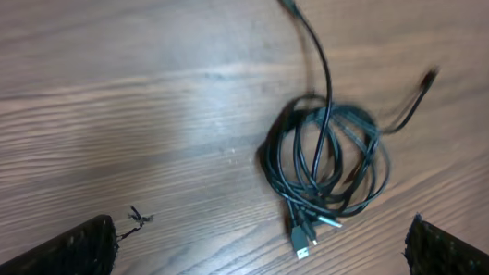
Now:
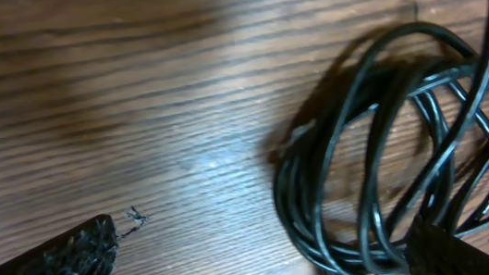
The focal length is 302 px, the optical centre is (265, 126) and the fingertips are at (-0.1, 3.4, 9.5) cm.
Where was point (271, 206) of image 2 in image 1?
[257, 179]
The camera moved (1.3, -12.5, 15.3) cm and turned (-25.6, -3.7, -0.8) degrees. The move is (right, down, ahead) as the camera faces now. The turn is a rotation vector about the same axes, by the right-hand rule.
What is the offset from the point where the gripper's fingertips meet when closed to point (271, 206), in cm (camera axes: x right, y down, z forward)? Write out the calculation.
In image 1: (257, 179)
Lens distortion: small
Corrected for the turn = (257, 179) rotated by (25.6, 3.7, 0.8) degrees = (277, 41)
Parallax in y = 41 - 206 = -165 px
Pixels from centre = 41 - 126 = -85 px
Depth = (focal length * move down - pixels from centre * move ahead) / parallax = (302 * (-12.5) - (-85) * 15.3) / (-165) = (-3775 - (-1300.5)) / (-165) = -2474.5 / (-165) = 15.0 cm
Right of the camera = (x - centre x) * depth / focal length = (271 - 265) * 15.0 / 302 = 0.3 cm
Down from the camera = (y - centre y) * depth / focal length = (206 - 126) * 15.0 / 302 = 4.0 cm
Offset = (right, down, depth) - fingertips = (0.3, 4.0, 15.0) - (-0.1, 3.4, 9.5) = (0.4, 0.6, 5.5) cm
Between the fingers? no
